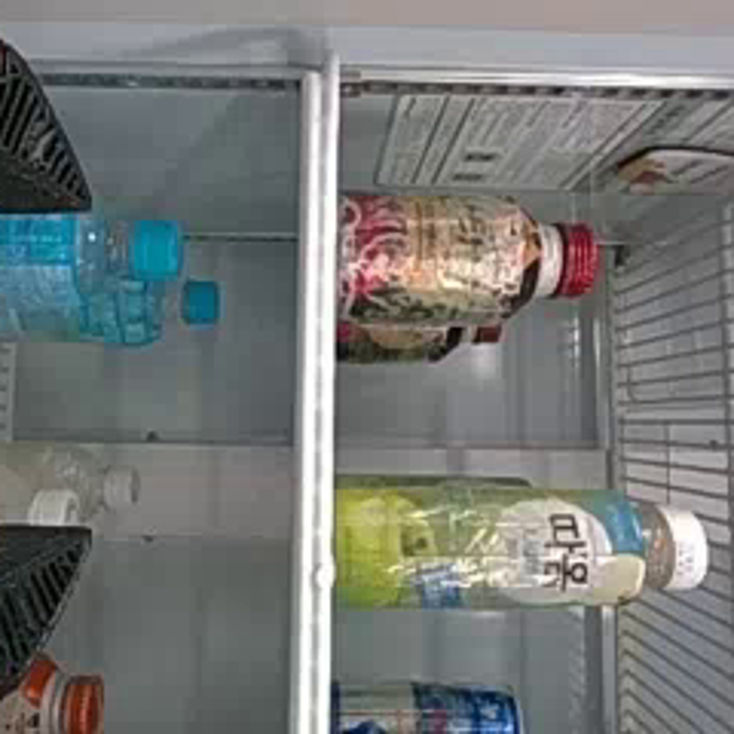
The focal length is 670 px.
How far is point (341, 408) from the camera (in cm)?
63.2
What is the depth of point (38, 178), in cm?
16.3
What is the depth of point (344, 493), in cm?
31.6
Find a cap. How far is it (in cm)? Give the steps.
Location: (157, 252)
Opposite edges: (155, 221), (155, 279)
Size in pixels = 279 - 221 = 58 px
True size ≈ 2.9 cm
Distance from the camera = focal length * true size / size in pixels = 670 * 2.9 / 58 = 33.5 cm
